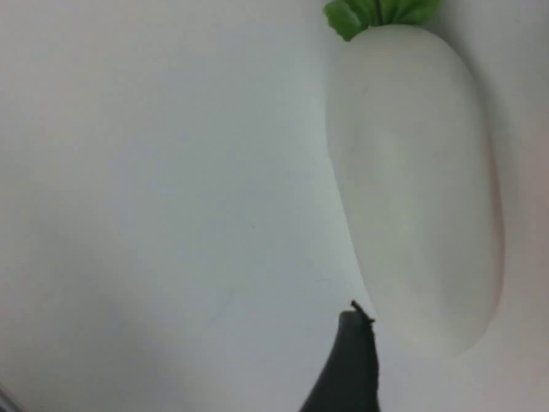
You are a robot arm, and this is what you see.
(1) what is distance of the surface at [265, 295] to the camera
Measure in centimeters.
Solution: about 21.8 cm
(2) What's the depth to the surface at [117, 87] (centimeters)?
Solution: about 19.6 cm
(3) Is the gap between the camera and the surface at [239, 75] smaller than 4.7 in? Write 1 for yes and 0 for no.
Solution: 0
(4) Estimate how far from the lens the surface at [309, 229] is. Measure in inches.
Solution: about 8.5 in
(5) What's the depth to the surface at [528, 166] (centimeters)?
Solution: about 23.0 cm
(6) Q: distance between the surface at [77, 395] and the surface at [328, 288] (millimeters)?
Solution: about 101 mm
